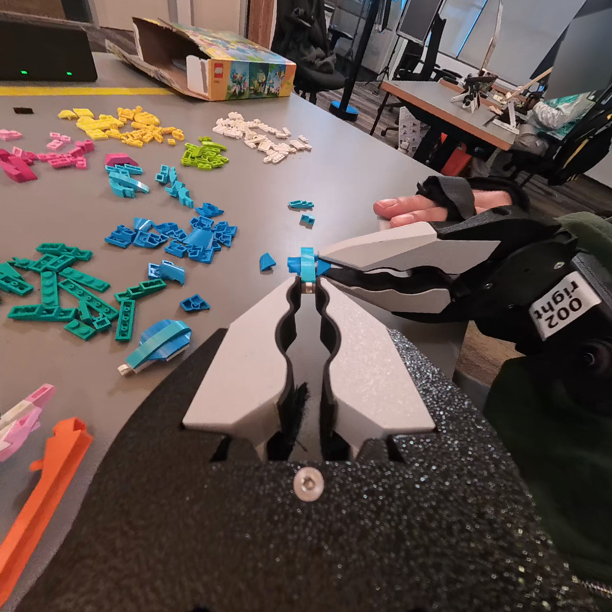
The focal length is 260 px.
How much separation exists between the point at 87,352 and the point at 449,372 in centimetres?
27.4

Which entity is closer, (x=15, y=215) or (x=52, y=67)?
(x=15, y=215)

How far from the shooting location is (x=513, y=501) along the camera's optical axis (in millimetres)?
51

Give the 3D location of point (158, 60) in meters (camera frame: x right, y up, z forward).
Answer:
(-0.289, 0.480, 0.502)

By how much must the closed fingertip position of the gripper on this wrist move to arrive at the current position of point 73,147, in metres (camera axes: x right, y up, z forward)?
(-0.254, 0.158, 0.128)

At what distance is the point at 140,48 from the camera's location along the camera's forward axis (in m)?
0.47

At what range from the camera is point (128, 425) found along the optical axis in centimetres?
6.4

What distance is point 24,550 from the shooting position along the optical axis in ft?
0.34

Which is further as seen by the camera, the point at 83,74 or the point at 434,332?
the point at 83,74

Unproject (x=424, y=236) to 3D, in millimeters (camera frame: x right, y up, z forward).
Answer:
(64, 38, 140)

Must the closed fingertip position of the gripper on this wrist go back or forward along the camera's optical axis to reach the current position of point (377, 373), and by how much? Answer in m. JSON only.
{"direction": "back", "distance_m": 0.074}

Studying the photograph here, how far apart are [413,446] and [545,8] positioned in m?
7.56

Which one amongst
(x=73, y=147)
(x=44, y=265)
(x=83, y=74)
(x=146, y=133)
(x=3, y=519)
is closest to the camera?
(x=3, y=519)

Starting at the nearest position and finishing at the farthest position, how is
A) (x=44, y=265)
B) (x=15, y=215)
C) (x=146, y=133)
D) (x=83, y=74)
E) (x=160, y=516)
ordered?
(x=160, y=516), (x=44, y=265), (x=15, y=215), (x=146, y=133), (x=83, y=74)

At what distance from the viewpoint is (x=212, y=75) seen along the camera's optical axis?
0.44 meters

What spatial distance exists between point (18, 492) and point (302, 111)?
2.361ft

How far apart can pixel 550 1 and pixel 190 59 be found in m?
7.17

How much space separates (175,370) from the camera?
0.257 ft

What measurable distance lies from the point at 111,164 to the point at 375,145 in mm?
520

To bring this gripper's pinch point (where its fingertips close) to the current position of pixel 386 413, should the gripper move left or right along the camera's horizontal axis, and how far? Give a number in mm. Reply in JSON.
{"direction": "right", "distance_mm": 21}

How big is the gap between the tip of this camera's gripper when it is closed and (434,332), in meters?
0.17

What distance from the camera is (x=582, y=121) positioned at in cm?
199.4

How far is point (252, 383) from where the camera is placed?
0.07m

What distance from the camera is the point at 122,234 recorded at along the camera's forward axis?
0.709ft

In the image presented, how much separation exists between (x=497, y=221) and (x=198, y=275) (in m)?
0.21

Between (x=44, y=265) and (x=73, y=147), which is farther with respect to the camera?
(x=73, y=147)

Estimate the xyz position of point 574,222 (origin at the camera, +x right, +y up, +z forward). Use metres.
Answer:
(0.236, 0.074, 0.226)
